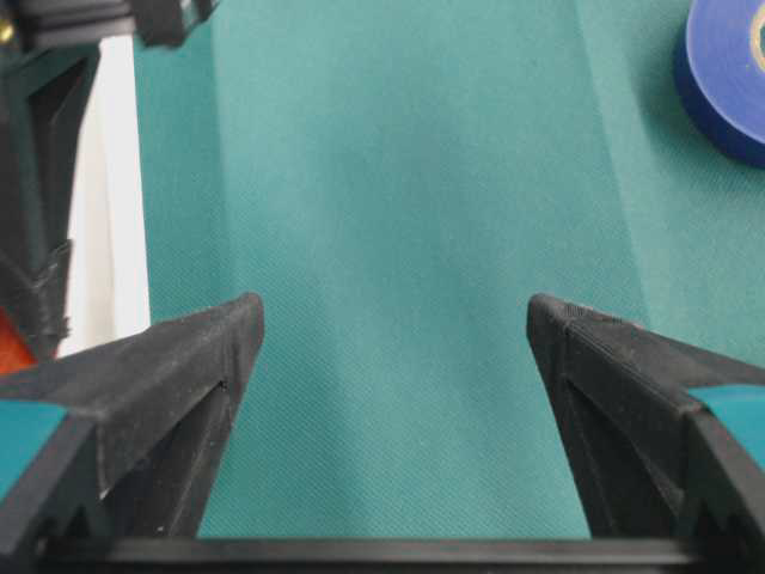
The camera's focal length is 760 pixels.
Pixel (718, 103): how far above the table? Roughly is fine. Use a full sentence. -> Relative to the table, the height of pixel (718, 103) is 19 mm.
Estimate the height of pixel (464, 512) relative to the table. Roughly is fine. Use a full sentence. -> Pixel (464, 512) is 0 mm above the table.
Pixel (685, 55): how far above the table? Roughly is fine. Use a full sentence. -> Measured up from the table, pixel (685, 55) is at 18 mm.
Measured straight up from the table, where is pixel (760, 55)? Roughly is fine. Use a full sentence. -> Relative to the table, the height of pixel (760, 55) is 19 mm.
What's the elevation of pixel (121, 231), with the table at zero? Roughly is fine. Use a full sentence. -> Pixel (121, 231) is 41 mm above the table.
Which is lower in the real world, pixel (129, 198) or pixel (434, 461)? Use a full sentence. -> Of pixel (129, 198) and pixel (434, 461), pixel (434, 461) is lower.
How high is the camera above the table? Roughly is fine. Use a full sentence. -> The camera is 240 mm above the table.
